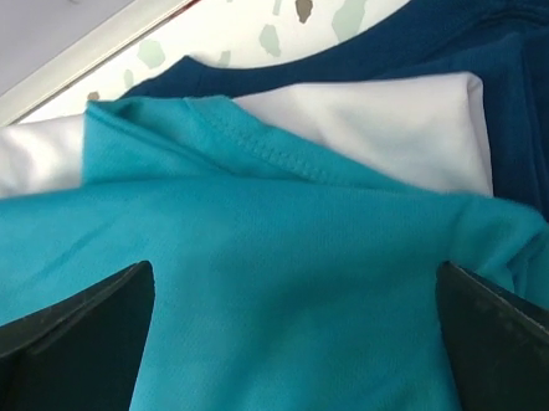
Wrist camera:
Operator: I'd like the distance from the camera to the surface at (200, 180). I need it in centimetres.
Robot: about 18.1 cm
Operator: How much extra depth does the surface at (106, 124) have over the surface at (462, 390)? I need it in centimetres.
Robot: about 7.4 cm
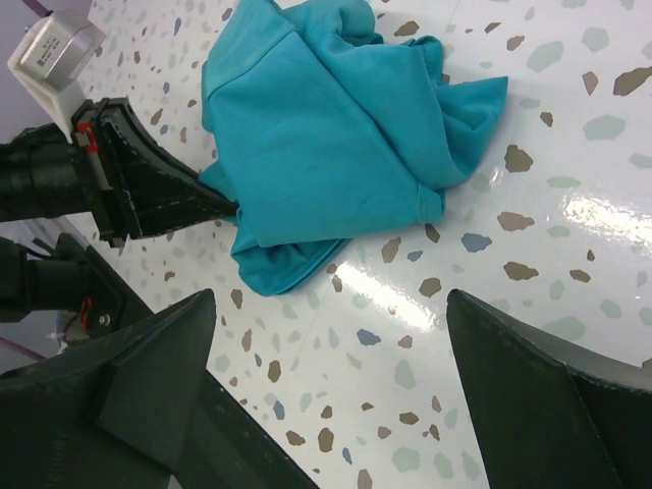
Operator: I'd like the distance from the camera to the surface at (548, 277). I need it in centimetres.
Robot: about 23.2 cm
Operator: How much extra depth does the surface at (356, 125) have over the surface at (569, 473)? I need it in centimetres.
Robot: about 15.2 cm
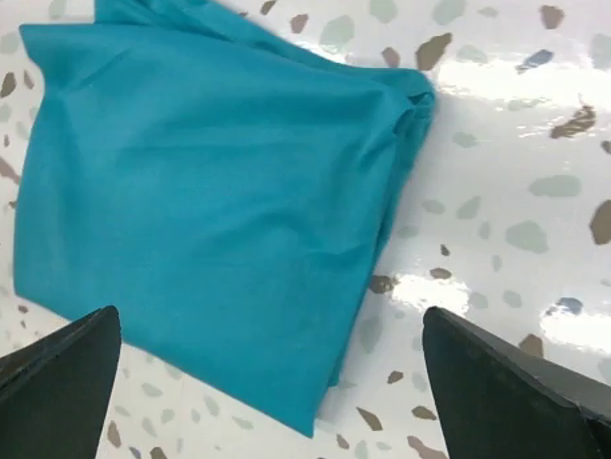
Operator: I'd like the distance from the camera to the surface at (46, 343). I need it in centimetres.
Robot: about 10.8 cm
